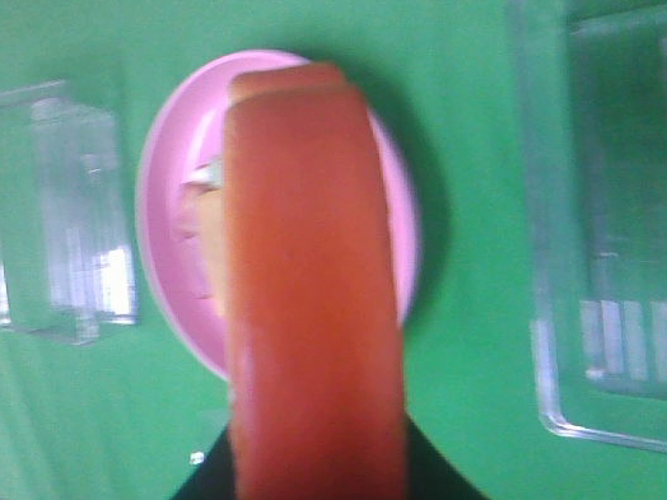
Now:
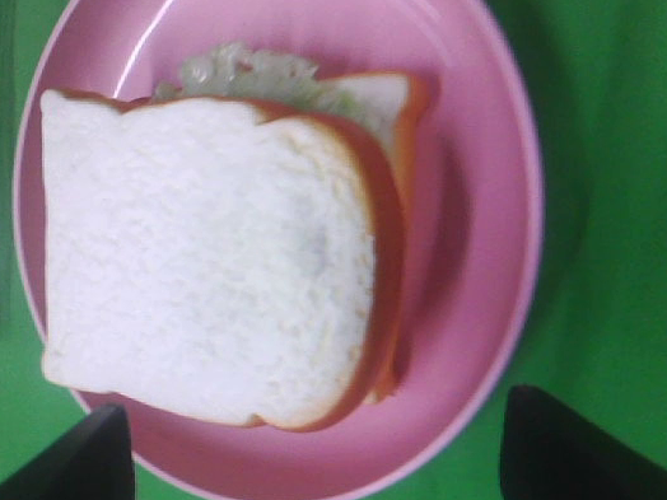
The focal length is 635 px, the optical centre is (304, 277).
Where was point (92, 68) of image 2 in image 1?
[174, 148]
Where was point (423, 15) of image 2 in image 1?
hidden
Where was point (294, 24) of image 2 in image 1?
hidden
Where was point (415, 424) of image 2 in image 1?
hidden
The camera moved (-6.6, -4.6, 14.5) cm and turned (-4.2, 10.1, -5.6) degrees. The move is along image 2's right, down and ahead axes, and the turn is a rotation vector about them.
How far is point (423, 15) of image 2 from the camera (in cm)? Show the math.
In image 1: hidden, so can't triangulate
Estimated depth ≈ 20.3 cm
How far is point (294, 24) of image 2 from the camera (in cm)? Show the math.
In image 1: hidden, so can't triangulate
Estimated depth ≈ 22.9 cm
